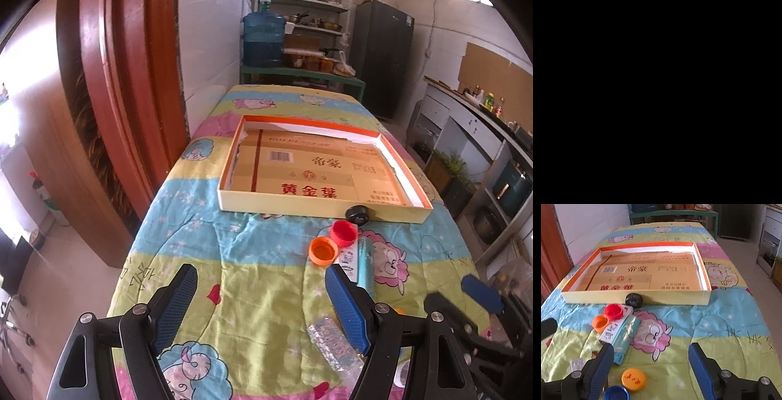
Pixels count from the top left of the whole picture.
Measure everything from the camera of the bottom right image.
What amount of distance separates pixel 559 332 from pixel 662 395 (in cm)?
21.2

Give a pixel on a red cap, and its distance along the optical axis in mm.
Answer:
(613,311), 225 mm

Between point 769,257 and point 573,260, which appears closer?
point 573,260

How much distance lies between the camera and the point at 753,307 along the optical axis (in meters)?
0.238

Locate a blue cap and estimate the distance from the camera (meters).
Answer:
[616, 397], 0.139 meters

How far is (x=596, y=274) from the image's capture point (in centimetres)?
33.6

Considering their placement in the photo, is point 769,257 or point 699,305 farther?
point 769,257

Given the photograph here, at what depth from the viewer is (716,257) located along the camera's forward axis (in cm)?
38.8

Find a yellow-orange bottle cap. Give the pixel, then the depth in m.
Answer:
[634, 380], 0.149 m

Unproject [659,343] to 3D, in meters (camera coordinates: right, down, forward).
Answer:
(-0.003, 0.058, 0.199)

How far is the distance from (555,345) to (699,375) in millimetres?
239

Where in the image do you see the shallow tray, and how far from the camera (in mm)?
[673,297], 241 mm

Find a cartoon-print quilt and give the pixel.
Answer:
(724, 322)

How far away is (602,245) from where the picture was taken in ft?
1.716

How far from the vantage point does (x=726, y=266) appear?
0.346 meters

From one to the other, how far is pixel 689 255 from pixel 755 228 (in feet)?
7.697

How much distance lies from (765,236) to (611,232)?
1557 mm

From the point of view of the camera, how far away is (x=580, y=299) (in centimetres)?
26.0

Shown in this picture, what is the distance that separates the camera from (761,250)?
1333mm

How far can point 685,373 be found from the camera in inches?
6.47

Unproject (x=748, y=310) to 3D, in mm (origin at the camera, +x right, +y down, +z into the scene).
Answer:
(162, 14, 234)

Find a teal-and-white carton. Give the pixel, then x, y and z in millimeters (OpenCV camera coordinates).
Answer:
(620, 334), at (-59, 46, 194)

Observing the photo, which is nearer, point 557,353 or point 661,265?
point 557,353
